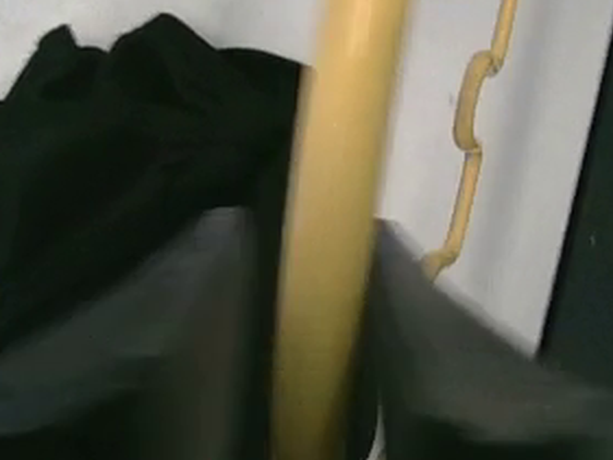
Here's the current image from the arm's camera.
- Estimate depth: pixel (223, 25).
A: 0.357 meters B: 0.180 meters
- A
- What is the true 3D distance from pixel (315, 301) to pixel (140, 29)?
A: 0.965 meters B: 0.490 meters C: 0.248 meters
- C
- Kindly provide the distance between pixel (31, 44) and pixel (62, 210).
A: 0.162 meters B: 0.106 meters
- B
